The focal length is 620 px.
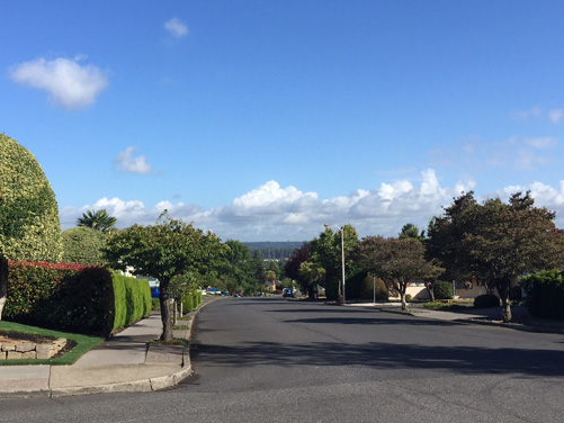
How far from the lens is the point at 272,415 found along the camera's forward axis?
8.08 m

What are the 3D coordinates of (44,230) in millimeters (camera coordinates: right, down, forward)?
(-5357, 420, 13755)

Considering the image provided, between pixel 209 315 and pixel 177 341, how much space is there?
1997 cm

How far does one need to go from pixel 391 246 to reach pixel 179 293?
25.3 metres

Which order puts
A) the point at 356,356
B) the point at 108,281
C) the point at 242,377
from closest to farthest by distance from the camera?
the point at 242,377
the point at 356,356
the point at 108,281

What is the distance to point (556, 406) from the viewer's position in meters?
8.63

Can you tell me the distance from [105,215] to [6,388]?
56.0 m

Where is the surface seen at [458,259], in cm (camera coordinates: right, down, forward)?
(797, 216, 2858)

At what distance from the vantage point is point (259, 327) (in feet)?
81.2

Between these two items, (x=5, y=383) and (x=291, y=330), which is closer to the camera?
(x=5, y=383)

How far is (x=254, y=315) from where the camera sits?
34813mm

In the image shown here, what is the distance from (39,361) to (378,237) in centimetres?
3389

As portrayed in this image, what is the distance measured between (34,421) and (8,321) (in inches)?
496

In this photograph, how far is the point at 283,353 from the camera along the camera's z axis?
15.3 m

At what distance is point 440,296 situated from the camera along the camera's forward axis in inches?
2296

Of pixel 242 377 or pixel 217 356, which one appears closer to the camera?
pixel 242 377

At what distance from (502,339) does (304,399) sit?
12143 mm

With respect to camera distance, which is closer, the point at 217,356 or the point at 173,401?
the point at 173,401

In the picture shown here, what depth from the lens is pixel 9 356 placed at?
1296cm

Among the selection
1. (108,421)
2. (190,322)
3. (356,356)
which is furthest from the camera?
(190,322)

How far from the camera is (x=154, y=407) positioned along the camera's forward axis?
8749 mm

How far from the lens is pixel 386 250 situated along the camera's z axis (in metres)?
42.2

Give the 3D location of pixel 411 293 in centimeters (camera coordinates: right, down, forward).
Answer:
(1365, 864, 6661)
